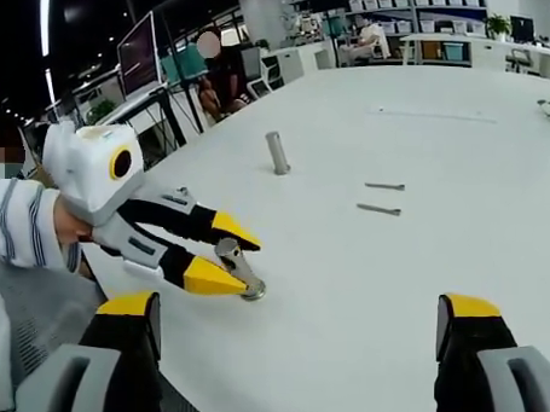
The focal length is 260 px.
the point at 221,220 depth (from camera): 22.5 cm
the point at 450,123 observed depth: 37.8 cm
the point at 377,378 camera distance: 13.9 cm
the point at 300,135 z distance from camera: 49.9 cm
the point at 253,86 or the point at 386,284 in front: the point at 386,284
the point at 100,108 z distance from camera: 283.6 cm
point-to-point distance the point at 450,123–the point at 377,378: 44.2 cm
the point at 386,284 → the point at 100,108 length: 395.0 cm
